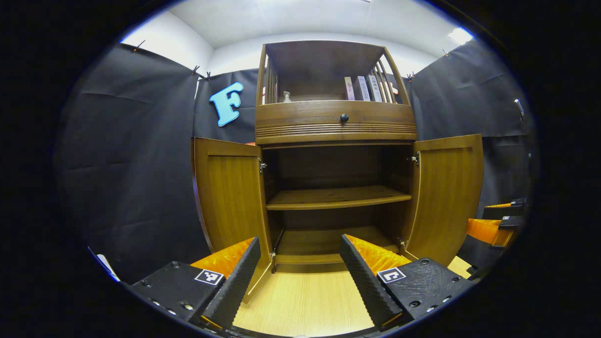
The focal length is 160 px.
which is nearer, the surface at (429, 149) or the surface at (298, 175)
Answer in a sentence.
Comparing how far the surface at (429, 149) and the surface at (298, 175) are from the camera, the nearer is the surface at (429, 149).
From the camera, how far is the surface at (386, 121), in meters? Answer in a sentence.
The range from the camera to the surface at (386, 121) is 0.433 m.
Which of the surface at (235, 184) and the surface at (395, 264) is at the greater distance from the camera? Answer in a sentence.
From the camera's viewpoint, the farther of the surface at (235, 184) and the surface at (395, 264) is the surface at (235, 184).
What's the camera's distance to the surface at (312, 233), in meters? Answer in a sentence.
From where the picture was taken, the surface at (312, 233) is about 0.749 m away.
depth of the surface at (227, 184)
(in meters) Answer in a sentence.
The surface at (227, 184) appears at a camera distance of 0.304 m.
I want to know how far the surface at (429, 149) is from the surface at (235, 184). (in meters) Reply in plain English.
Straight-line distance, the surface at (429, 149) to the surface at (235, 184): 0.550 m.
